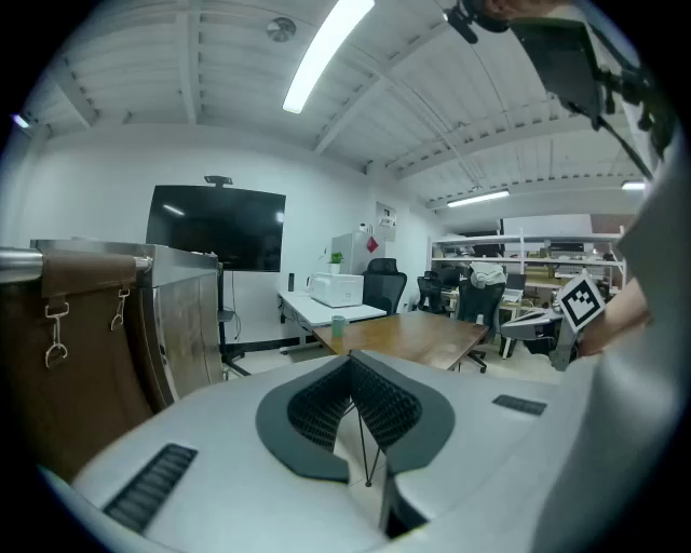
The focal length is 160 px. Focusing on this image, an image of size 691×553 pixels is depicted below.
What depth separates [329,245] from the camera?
2.23m

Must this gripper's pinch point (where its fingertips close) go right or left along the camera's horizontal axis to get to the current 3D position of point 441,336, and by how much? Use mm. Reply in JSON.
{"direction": "right", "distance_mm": 508}

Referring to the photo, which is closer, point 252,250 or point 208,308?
point 208,308

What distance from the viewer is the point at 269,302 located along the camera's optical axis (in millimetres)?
1789

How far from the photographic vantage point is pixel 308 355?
180.9cm

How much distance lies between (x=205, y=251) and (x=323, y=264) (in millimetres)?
1379

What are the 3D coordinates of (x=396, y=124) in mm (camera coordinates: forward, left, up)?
(1583, -620, 1886)

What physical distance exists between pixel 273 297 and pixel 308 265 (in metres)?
0.59

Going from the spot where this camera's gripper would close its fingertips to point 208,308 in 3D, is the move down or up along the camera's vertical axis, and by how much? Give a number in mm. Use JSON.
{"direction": "down", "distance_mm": 108}

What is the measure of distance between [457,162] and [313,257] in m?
2.79

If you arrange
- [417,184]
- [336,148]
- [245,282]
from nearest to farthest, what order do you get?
1. [245,282]
2. [336,148]
3. [417,184]

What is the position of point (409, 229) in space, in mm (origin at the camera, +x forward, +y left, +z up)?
(2917, -1175, 842)

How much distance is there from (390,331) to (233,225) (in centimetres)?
141.5

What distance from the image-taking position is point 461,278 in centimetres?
290.2

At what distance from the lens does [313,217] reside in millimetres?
2076

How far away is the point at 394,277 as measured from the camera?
64.28 inches

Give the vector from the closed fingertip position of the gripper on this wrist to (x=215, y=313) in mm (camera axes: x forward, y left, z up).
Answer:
(641, 744, -169)

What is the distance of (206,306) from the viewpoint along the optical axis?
58.3cm

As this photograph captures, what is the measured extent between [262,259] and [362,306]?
0.94 metres

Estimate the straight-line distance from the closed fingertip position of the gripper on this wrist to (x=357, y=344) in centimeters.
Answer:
64.6

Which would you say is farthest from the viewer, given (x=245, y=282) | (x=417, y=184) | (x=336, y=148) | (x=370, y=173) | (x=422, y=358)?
(x=417, y=184)

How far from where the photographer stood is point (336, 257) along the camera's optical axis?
1.39 m

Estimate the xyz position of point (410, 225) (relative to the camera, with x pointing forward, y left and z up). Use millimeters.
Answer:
(3240, -1334, 1031)

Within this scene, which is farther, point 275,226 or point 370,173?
point 370,173

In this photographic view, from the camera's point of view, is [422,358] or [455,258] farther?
[455,258]

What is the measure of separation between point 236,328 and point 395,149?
3.23 metres

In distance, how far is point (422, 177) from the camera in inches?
108.36
